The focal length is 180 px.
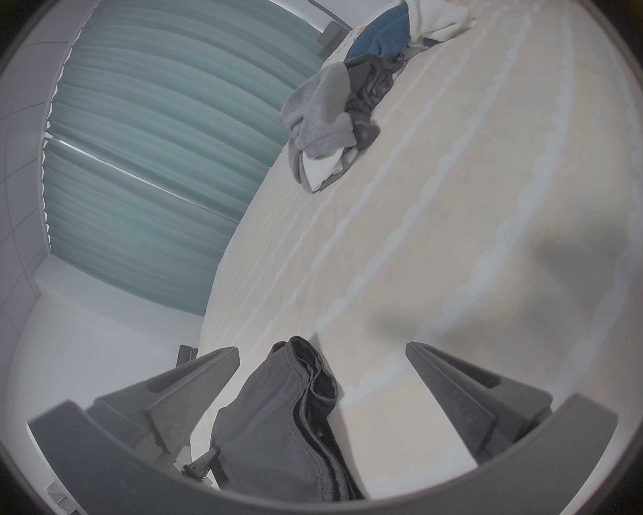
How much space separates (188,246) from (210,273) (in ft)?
1.307

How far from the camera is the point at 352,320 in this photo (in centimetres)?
16.1

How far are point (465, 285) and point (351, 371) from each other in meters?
0.110

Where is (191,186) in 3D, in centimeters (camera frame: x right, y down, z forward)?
(-108.8, -59.4, 127.0)

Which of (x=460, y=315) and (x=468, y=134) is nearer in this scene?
(x=460, y=315)

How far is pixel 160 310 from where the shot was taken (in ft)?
6.140

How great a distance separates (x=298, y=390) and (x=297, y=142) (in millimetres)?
317

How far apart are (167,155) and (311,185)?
5.139 feet

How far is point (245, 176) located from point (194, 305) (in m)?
1.834

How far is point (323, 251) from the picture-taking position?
0.237m

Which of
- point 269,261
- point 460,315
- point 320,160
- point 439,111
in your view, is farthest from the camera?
point 269,261

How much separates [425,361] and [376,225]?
13.6 centimetres

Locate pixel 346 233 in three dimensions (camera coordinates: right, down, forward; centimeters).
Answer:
(2.9, -2.9, 21.4)

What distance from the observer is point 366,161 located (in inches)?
9.26

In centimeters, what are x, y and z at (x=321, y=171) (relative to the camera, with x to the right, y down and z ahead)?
(0.1, -13.6, 27.5)

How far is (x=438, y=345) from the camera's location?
0.320 ft

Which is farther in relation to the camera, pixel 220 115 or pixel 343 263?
pixel 220 115

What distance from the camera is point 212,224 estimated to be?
1.537 meters

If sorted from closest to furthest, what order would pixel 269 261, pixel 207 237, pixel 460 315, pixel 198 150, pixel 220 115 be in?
pixel 460 315
pixel 269 261
pixel 220 115
pixel 198 150
pixel 207 237

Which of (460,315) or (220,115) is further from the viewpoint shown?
(220,115)

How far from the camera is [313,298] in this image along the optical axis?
0.219m

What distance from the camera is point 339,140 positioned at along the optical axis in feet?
0.729

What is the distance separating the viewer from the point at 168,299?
1.922 metres
